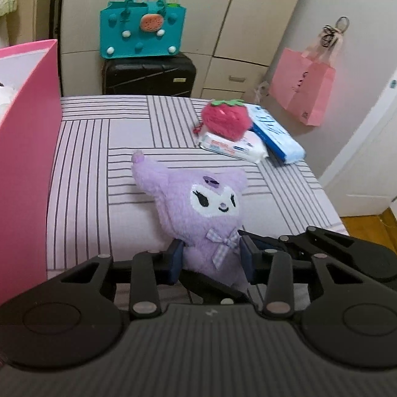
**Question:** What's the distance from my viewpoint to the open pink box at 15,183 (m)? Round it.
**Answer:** 0.10

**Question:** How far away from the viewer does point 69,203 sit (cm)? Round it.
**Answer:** 18

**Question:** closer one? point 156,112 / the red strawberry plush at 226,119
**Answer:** red strawberry plush at 226,119

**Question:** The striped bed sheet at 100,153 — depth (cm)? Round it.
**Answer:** 23

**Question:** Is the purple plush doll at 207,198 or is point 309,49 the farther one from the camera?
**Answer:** point 309,49

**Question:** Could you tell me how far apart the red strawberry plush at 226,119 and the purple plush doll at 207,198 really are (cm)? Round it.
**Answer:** 12

